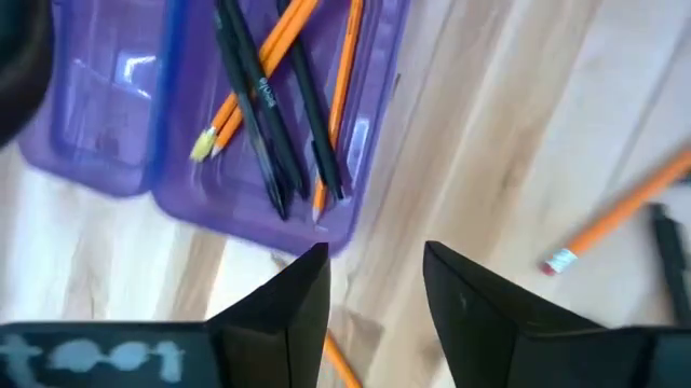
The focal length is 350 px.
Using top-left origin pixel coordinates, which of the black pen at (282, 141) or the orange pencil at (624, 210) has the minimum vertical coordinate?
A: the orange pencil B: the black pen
B

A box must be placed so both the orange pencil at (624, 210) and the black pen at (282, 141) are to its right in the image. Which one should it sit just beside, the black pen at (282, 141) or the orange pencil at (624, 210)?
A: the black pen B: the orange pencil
A

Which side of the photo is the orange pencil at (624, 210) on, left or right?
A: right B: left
A

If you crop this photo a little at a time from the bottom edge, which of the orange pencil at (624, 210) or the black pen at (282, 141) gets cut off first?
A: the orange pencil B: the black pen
A

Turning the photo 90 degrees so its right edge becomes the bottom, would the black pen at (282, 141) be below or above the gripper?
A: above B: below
A

